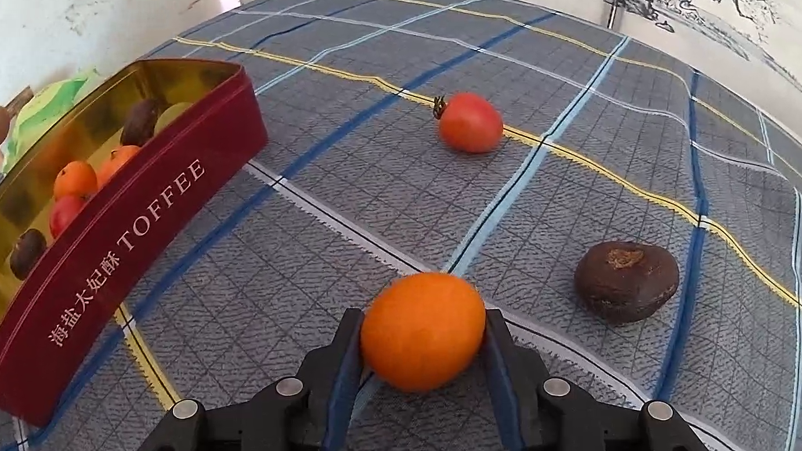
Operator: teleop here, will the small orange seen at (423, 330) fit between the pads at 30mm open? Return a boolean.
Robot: False
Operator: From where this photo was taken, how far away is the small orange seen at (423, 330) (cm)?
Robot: 9.6cm
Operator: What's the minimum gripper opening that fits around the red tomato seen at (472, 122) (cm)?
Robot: 3.4cm
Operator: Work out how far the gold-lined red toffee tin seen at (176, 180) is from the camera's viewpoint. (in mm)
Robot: 146mm
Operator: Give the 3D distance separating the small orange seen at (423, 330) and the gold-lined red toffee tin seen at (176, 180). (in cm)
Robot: 14.1cm
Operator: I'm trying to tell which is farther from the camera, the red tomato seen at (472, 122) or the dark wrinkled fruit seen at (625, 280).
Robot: The red tomato
